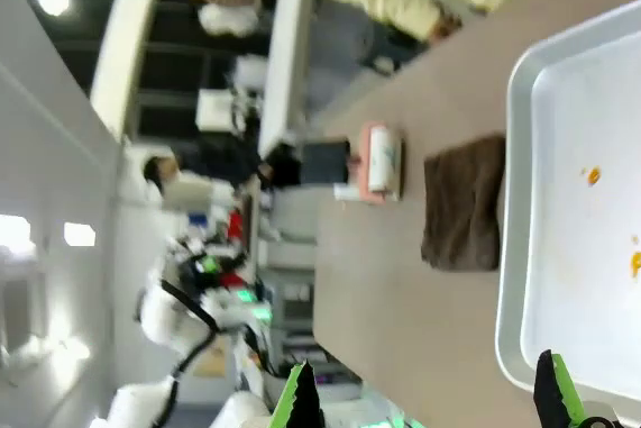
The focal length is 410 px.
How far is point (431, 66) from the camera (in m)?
0.609
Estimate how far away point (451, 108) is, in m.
0.558
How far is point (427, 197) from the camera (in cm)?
58.7
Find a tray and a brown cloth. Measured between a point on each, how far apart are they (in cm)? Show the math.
Tray: pixel (609, 97), depth: about 30.8 cm
Brown cloth: pixel (464, 175), depth: about 51.5 cm
Offset across the image: about 10.1 cm
Depth offset = 51.5 - 30.8 = 20.7 cm
Straight-line distance = sqrt(offset across the image^2 + depth offset^2) = sqrt(10.1^2 + 20.7^2) = 23.0 cm
